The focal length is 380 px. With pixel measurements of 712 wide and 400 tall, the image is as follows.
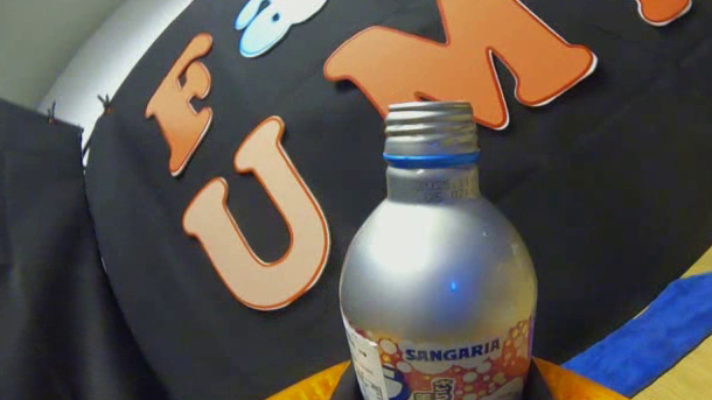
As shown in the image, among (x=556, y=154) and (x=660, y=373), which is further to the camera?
(x=556, y=154)

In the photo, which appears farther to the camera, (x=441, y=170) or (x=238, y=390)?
(x=238, y=390)

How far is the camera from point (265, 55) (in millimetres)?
707

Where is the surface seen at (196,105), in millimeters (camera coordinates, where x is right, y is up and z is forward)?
(-379, 243, 789)

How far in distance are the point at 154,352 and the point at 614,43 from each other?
1103mm

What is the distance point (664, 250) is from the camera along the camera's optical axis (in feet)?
1.337

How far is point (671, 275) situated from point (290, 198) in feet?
2.043

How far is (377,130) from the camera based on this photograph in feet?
1.794

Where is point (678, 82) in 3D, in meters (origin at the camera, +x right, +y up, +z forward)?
(0.494, 0.222, 0.396)

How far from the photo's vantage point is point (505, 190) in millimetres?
474

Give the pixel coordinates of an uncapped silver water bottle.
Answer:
[435,292]

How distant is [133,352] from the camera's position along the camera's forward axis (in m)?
0.654

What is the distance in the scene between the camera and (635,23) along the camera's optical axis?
1.393ft

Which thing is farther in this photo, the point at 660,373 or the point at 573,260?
the point at 573,260

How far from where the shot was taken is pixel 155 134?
2.764 feet

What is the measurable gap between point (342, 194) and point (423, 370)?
0.475 m

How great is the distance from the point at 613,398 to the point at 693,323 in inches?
13.76

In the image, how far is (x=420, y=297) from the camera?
0.293 ft
